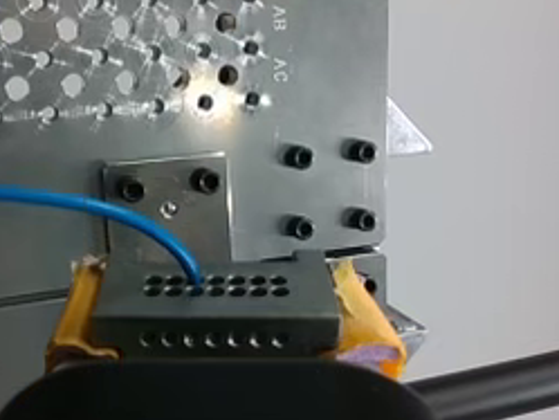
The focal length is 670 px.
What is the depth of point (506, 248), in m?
0.361
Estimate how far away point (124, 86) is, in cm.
25.6
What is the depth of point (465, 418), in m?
0.369
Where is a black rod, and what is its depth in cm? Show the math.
Location: (479, 396)
Edge pixels: (543, 356), (553, 404)
Span in pixels = sqrt((553 - 543)**2 + (404 - 356)**2) = 49 px
Real span ~ 2.7 cm
Distance from the camera = focal length * real span / span in pixels = 670 * 2.7 / 49 = 36.9 cm
